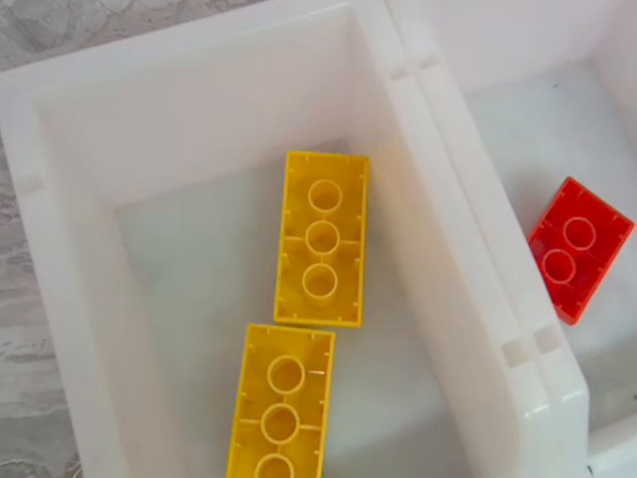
the yellow brick @ column 324, row 181 width, estimated (inches) = 1.3
range to the yellow lego @ column 286, row 365 (inches) = 9.0
length (the yellow brick @ column 324, row 181) (inches) = 2.5
dist the yellow lego @ column 286, row 365 to the yellow brick @ column 324, row 181 (inches) = 2.6
